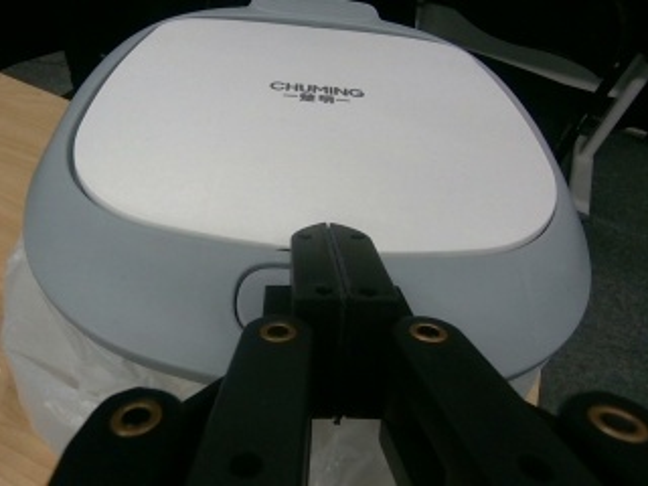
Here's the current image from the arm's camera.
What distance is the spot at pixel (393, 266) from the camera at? 0.105 m.
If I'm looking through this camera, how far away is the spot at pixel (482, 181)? 0.149 m.
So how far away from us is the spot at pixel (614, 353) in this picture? 1.178 m.
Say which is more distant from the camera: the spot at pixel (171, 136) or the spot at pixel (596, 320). The spot at pixel (596, 320).
